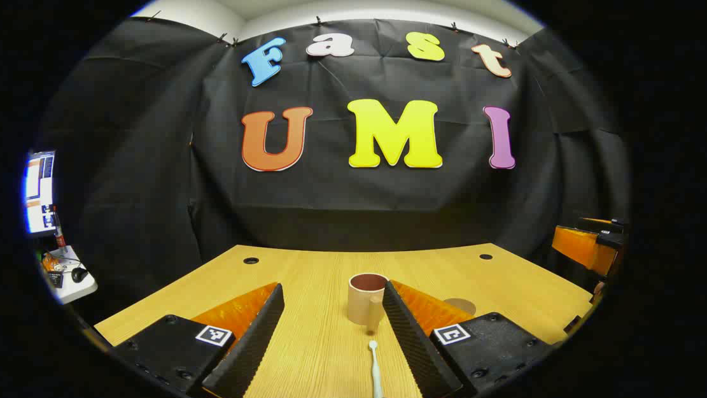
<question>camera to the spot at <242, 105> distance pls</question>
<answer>71.8 centimeters</answer>
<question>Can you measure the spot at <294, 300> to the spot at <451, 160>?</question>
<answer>74.7 centimeters</answer>
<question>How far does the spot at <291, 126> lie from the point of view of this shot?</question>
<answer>71.8 centimeters</answer>
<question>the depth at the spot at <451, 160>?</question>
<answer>72.4 centimeters</answer>
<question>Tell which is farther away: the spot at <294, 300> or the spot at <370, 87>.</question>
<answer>the spot at <370, 87></answer>
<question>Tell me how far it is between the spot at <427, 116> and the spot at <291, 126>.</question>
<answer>54.1 centimeters</answer>
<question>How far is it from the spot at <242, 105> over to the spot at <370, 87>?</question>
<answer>56.0 centimeters</answer>
